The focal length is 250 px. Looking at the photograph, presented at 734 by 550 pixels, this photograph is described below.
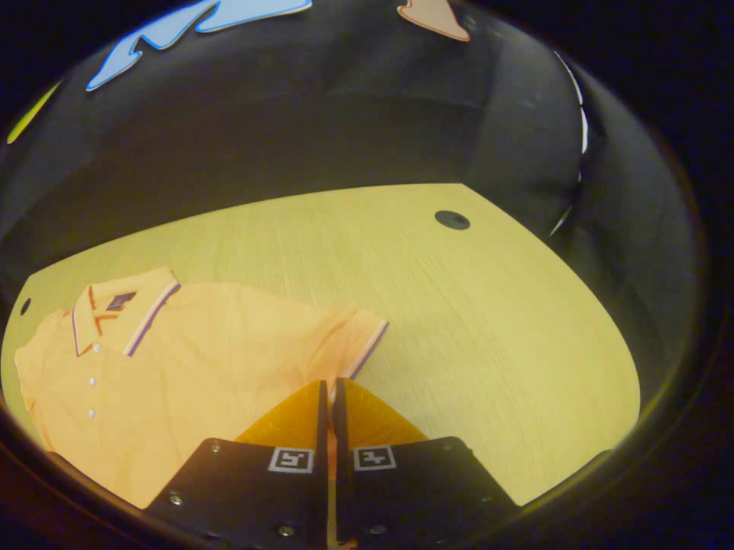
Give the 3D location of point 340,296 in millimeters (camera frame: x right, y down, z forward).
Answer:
(-24, 22, 220)

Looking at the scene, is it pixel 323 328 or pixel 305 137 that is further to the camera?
pixel 305 137

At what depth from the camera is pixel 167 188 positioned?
9.98 inches

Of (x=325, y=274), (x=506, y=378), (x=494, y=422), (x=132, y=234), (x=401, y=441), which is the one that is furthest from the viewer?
(x=132, y=234)

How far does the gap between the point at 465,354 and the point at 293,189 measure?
1.128 ft

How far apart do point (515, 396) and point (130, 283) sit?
16.41 inches

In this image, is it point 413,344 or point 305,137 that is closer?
point 413,344

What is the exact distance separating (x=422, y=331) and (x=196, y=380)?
19.1 cm

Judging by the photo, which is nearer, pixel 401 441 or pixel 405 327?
pixel 401 441

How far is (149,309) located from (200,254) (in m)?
0.102

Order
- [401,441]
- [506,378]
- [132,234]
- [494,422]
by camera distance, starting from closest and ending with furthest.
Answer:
[401,441] → [494,422] → [506,378] → [132,234]

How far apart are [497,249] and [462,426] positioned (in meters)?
0.230

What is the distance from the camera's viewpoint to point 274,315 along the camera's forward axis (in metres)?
0.199

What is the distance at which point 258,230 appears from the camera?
28.8 cm

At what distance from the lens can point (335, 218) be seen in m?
0.314

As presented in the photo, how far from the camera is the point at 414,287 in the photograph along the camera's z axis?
0.230 meters

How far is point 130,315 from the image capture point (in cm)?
16.0

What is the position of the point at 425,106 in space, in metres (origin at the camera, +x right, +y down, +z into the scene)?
(0.107, -0.302, 0.294)

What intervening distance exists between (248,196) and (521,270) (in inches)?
15.52

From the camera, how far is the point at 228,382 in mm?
149

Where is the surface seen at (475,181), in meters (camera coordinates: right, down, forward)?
(0.230, -0.216, 0.437)

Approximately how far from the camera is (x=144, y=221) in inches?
10.59

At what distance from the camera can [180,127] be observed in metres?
0.193
